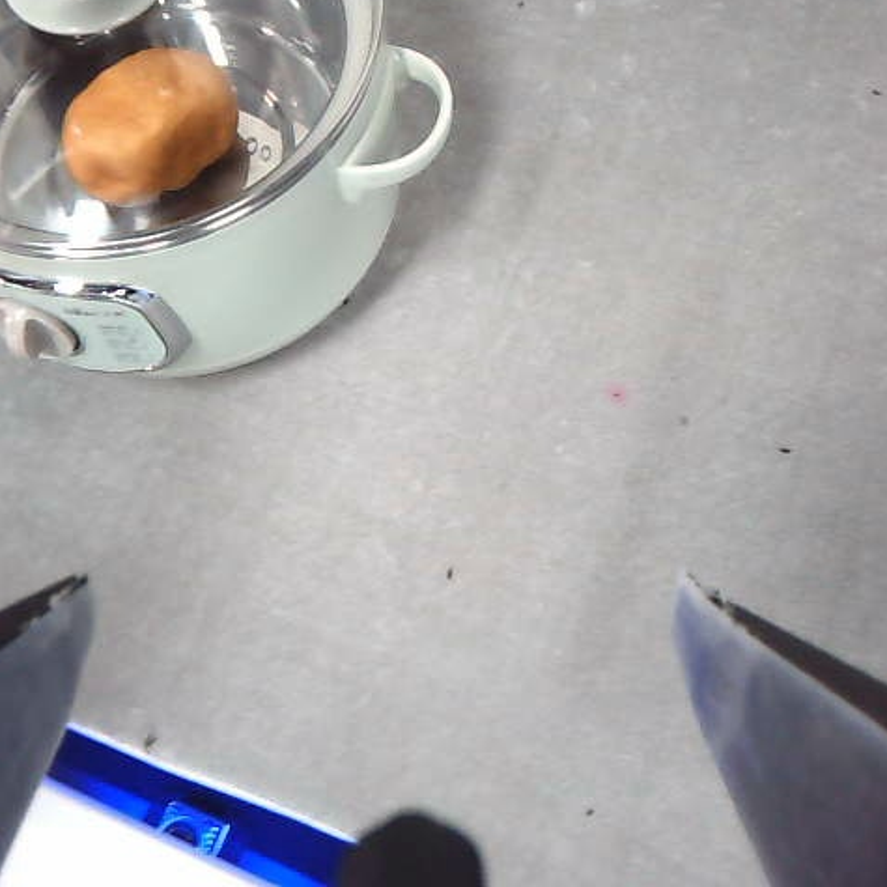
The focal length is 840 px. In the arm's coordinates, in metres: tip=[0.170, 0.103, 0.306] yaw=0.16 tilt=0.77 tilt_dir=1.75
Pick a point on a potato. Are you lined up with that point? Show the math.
Potato: pixel (148, 124)
Going straight down, the gripper lands at: (409, 744)
Error right in the image ≈ -0.122 m
Error up in the image ≈ 0.264 m
Image right, in the arm's axes = (cos(yaw), sin(yaw)) = (cos(0.16), sin(0.16)) = (0.987, 0.159)
Image up, in the arm's axes = (-sin(yaw), cos(yaw)) = (-0.159, 0.987)
Move = error right × image right + error up × image up = -0.122 × (0.987, 0.159) + 0.264 × (-0.159, 0.987) = (-0.162, 0.241) m
Target = tip + move = (0.170, 0.103) + (-0.162, 0.241) = (0.008, 0.344) m
Length of the move = √((-0.162)² + 0.241²) = 0.290 m
Lined up (within 0.02 m)? 0.290 ≥ 0.02, so no
